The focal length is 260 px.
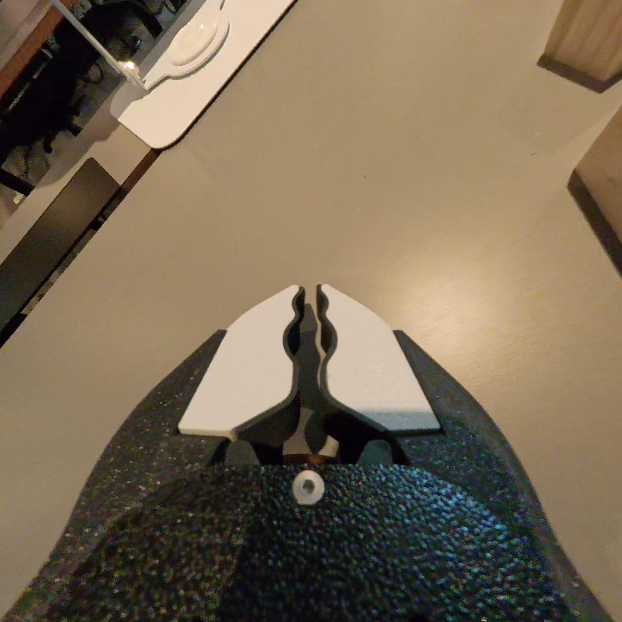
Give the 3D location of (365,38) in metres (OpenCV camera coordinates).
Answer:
(0.042, -0.211, 0.202)

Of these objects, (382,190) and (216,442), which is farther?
(382,190)

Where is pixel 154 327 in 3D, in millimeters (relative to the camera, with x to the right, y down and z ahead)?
(-119, 13, 197)

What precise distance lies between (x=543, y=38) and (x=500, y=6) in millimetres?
43

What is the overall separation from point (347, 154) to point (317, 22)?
15.4 centimetres

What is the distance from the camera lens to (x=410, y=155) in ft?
0.529

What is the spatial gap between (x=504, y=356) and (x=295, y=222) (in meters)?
0.141

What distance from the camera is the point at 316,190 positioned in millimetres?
180

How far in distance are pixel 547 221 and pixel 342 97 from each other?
16.2 centimetres

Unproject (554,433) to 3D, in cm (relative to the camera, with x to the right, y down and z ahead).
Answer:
(9.8, 4.9, 10.5)

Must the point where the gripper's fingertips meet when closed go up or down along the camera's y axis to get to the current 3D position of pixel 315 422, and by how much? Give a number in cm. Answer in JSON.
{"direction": "down", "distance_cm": 6.9}

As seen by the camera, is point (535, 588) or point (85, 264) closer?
point (535, 588)

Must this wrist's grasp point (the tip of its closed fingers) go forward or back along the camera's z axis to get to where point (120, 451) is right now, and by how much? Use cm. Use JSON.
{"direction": "back", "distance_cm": 8.5}

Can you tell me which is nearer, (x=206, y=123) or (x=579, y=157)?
(x=579, y=157)

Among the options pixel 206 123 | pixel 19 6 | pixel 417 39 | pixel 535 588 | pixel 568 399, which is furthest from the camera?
pixel 19 6

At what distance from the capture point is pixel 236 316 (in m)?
0.174

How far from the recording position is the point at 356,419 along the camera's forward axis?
0.219ft

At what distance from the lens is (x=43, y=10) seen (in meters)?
0.892

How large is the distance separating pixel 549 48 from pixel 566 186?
8.6cm

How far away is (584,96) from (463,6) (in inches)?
4.40

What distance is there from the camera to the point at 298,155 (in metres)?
0.193

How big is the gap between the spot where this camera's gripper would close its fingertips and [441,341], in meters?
0.071

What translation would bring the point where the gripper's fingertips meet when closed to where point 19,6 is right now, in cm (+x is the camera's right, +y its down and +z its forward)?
(-116.1, -120.1, 89.4)

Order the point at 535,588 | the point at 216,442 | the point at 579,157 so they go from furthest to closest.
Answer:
the point at 579,157, the point at 216,442, the point at 535,588

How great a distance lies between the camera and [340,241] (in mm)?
162

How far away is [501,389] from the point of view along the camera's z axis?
115 millimetres

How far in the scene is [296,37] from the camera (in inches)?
9.15
